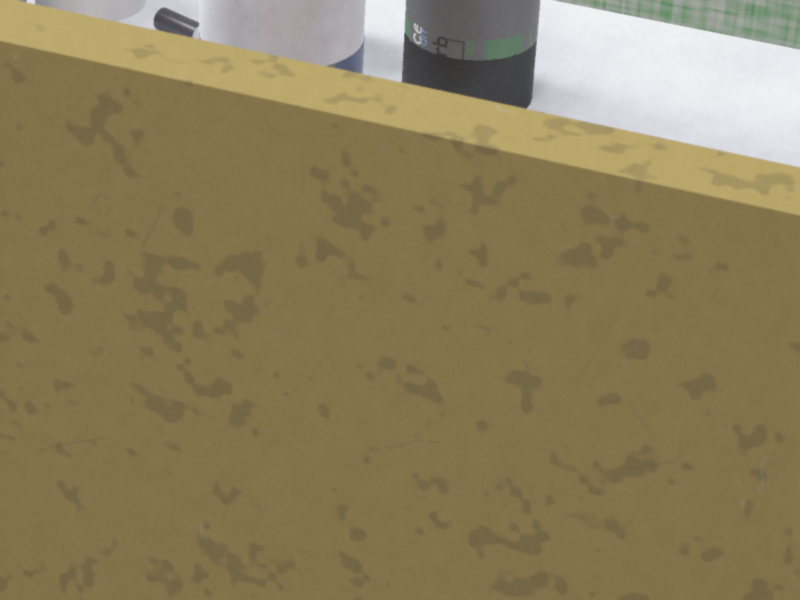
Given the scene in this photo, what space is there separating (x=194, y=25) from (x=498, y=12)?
19.8 cm

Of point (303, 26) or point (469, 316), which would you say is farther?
point (303, 26)

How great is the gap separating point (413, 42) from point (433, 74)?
2.2 cm

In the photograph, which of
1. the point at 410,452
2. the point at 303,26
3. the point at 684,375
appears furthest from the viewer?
the point at 303,26

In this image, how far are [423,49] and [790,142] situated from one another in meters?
0.214

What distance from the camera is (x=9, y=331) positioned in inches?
23.09

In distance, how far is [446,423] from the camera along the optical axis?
55.4cm

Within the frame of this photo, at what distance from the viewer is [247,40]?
1099 mm

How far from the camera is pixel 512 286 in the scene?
52.9 centimetres

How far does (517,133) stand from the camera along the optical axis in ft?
1.706

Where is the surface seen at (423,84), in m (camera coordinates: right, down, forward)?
(0.013, -0.122, 1.389)

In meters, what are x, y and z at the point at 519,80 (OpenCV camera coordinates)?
(0.067, -0.124, 1.390)

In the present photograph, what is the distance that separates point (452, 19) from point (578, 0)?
0.322 metres

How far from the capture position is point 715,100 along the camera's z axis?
4.689 feet

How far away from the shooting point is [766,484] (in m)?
0.531

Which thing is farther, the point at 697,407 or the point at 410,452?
the point at 410,452

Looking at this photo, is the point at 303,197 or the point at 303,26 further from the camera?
the point at 303,26

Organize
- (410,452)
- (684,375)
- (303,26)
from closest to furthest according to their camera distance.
1. (684,375)
2. (410,452)
3. (303,26)

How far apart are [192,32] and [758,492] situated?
0.957 meters

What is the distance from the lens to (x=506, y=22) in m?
1.362

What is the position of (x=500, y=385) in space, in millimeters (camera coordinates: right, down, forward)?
(22, 19, 543)

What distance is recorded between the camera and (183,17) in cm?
145.6

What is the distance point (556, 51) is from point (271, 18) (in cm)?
41.3
